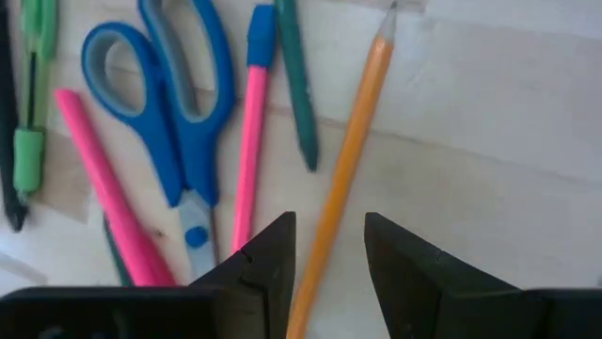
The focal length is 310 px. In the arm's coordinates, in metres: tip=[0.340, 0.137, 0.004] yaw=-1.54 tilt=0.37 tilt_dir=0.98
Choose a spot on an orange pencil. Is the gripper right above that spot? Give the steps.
Orange pencil: pixel (351, 140)
Going straight down, the gripper lands at: (340, 211)
Error right in the image ≈ 0.004 m
Error up in the image ≈ 0.029 m
Image right, in the arm's axes = (cos(yaw), sin(yaw)) = (cos(-1.54), sin(-1.54)) = (0.031, -1.000)
Image up, in the arm's axes = (-sin(yaw), cos(yaw)) = (1.000, 0.031)
Move = error right × image right + error up × image up = 0.004 × (0.031, -1.000) + 0.029 × (1.000, 0.031) = (0.029, -0.003) m
Goal = tip + move = (0.340, 0.137) + (0.029, -0.003) = (0.369, 0.134) m
Length of the move = √(0.029² + (-0.003)²) = 0.029 m
Lined up (within 0.02 m)? 0.029 ≥ 0.02, so no
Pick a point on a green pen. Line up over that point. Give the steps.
Green pen: pixel (297, 85)
Going straight down, the gripper lands at: (340, 211)
Error right in the image ≈ -0.018 m
Error up in the image ≈ 0.051 m
Image right, in the arm's axes = (cos(yaw), sin(yaw)) = (cos(-1.54), sin(-1.54)) = (0.031, -1.000)
Image up, in the arm's axes = (-sin(yaw), cos(yaw)) = (1.000, 0.031)
Move = error right × image right + error up × image up = -0.018 × (0.031, -1.000) + 0.051 × (1.000, 0.031) = (0.050, 0.020) m
Goal = tip + move = (0.340, 0.137) + (0.050, 0.020) = (0.390, 0.157) m
Length of the move = √(0.050² + 0.020²) = 0.054 m
Lined up before the move (within 0.02 m)? 0.054 ≥ 0.02, so no
